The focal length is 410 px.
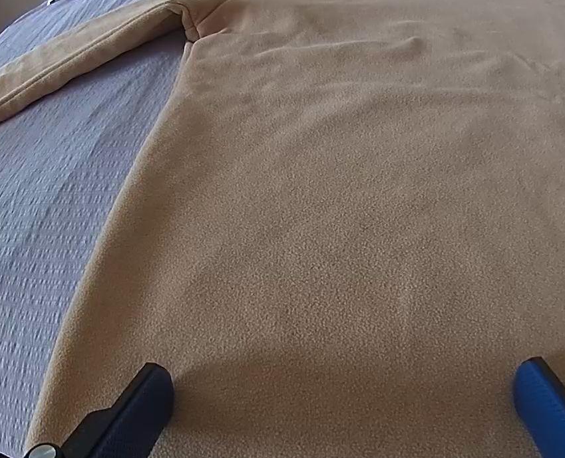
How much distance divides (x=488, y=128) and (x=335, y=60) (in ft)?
0.297

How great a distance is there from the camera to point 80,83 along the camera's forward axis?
9.65 inches

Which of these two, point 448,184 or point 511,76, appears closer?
point 448,184

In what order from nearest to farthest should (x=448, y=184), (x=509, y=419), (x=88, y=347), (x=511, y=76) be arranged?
(x=509, y=419) → (x=88, y=347) → (x=448, y=184) → (x=511, y=76)

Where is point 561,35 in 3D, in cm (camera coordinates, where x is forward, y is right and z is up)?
(22.1, 19.5, 14.6)

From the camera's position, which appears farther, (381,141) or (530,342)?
(381,141)

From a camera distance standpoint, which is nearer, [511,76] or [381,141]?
[381,141]

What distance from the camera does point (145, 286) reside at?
0.135m

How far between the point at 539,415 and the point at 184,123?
0.180 m

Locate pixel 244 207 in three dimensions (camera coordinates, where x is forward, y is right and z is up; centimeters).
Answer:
(15.1, -1.4, 0.8)

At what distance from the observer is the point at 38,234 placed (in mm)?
165

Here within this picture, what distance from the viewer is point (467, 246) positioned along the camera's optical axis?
0.130 m

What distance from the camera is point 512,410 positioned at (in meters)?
0.095

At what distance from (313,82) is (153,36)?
0.126 m

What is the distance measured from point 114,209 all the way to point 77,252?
2.6 centimetres

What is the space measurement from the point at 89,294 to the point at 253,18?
195 mm

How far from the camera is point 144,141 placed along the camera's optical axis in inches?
7.57

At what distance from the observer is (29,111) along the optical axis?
23.9 cm

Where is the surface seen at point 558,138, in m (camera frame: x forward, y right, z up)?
(0.157, 0.128, 0.045)

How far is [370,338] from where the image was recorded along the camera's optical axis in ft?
0.379

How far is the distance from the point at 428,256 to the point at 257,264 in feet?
0.188

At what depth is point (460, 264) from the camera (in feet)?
0.413

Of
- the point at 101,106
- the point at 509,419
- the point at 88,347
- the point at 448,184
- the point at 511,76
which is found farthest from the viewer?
the point at 101,106
